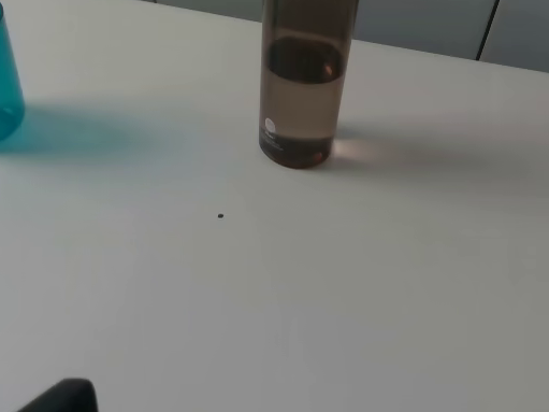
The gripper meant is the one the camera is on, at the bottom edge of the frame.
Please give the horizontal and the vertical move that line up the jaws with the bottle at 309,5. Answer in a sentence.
Go 0.01 metres to the left and 0.04 metres up.
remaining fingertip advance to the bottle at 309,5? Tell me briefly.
0.34 metres from the fingertips.
